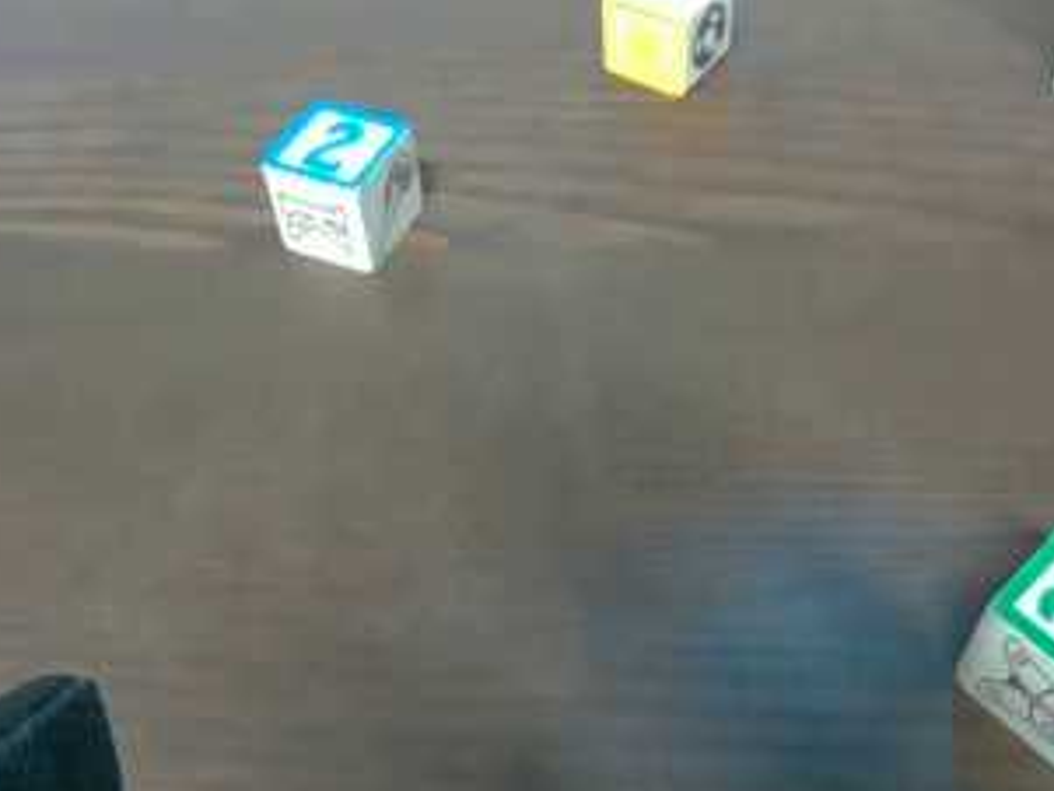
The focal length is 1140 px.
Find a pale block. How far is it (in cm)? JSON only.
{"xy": [341, 162], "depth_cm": 28.7}
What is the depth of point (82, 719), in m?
0.092
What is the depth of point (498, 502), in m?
0.258
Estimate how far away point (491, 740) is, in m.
0.221
